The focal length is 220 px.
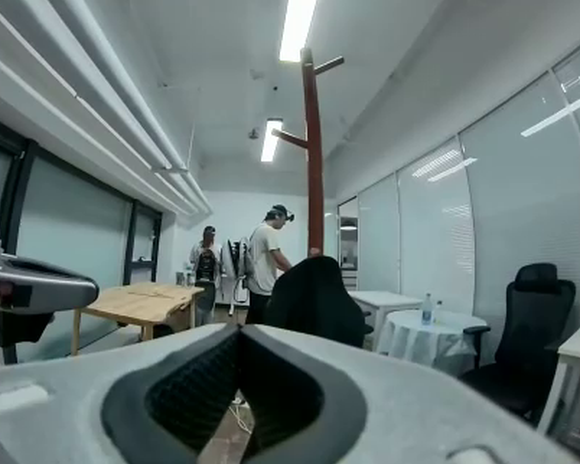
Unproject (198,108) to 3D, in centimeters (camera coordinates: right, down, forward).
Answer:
(-132.2, -190.0, 281.6)

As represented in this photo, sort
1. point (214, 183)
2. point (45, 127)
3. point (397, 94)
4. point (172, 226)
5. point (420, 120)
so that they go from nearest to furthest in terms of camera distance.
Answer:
point (45, 127)
point (420, 120)
point (397, 94)
point (172, 226)
point (214, 183)

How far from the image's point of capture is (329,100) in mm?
3018

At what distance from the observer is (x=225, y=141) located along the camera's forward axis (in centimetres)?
393.0

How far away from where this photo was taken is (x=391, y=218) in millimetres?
3170

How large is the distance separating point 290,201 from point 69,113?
4.373 meters

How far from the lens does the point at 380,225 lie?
346.0cm

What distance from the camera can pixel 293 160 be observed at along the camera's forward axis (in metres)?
5.016

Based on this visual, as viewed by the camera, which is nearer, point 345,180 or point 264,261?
point 264,261

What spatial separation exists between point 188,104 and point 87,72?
232.8 cm

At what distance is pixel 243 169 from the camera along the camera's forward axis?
4.782 m

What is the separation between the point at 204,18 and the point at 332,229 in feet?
14.967

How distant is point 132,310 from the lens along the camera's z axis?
119.1 centimetres

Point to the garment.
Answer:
(321, 296)

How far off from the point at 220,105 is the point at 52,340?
3525mm

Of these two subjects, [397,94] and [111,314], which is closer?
[111,314]

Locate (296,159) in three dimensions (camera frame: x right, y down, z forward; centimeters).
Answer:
(18.9, -169.3, 499.8)

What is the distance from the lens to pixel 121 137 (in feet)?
4.251
